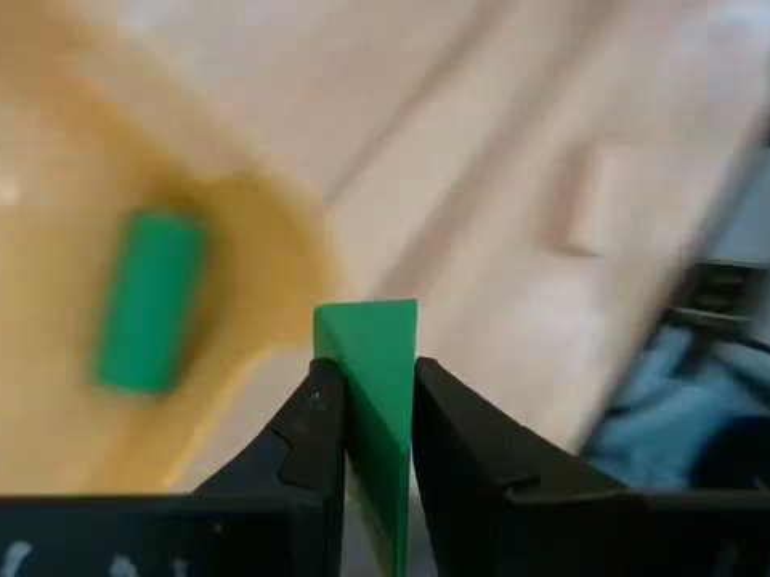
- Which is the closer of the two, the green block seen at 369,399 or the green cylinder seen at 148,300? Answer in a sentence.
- Between the green block seen at 369,399 and the green cylinder seen at 148,300, the one closer to the camera is the green block.
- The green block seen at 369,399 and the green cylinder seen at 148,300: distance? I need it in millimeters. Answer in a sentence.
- A string stretched from the green block seen at 369,399 to the green cylinder seen at 148,300 would measure 112mm.
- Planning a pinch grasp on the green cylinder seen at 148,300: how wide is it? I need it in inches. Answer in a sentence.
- Side to side, the width of the green cylinder seen at 148,300 is about 1.1in.
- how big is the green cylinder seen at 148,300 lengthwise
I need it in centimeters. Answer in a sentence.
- In real life, the green cylinder seen at 148,300 is about 6.3cm long.
